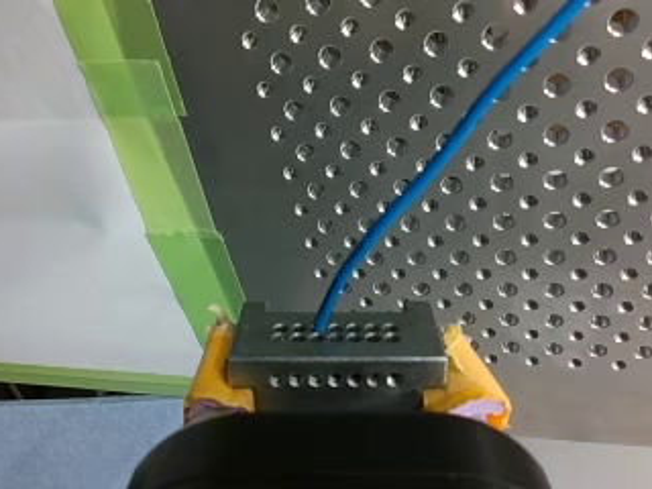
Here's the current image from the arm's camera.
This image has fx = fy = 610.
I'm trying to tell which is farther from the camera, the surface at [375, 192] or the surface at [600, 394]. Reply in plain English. Comparing the surface at [600, 394] and the surface at [375, 192], the more distant object is the surface at [600, 394].
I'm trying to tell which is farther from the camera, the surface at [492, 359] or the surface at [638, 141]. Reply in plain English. Comparing the surface at [638, 141] and the surface at [492, 359], the more distant object is the surface at [492, 359].
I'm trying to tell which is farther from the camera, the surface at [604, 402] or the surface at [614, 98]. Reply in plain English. Comparing the surface at [614, 98] and the surface at [604, 402], the more distant object is the surface at [604, 402].
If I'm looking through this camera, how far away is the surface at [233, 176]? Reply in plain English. Measured from the camera, the surface at [233, 176] is 11.4 in away.
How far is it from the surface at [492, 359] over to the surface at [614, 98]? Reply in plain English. In the real scene, the surface at [492, 359] and the surface at [614, 98] are separated by 6.3 in, point to point.
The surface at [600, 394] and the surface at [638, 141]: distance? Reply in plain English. Straight-line distance, the surface at [600, 394] to the surface at [638, 141]: 6.1 in.
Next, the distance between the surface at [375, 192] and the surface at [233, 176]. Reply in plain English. Measured point to point, the surface at [375, 192] and the surface at [233, 176] are 2.7 in apart.
